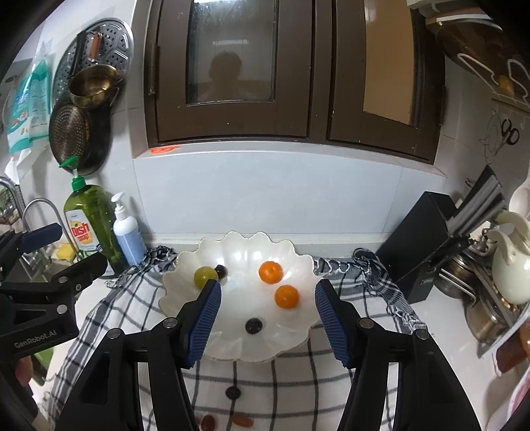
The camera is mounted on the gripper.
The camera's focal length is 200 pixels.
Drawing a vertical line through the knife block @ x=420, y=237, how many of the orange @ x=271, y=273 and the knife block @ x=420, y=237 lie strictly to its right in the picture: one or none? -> none
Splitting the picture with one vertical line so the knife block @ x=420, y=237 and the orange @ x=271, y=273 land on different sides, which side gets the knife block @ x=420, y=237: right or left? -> right
